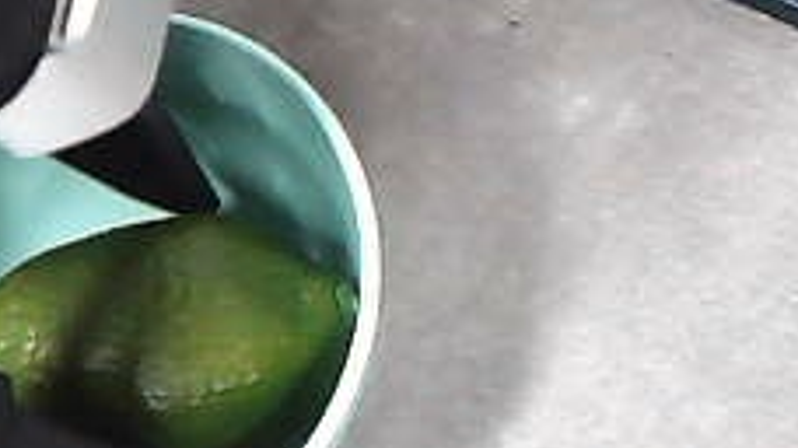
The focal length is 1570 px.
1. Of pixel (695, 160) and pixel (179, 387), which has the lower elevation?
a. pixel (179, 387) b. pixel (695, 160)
b. pixel (695, 160)
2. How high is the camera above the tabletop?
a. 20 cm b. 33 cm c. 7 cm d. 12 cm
b. 33 cm
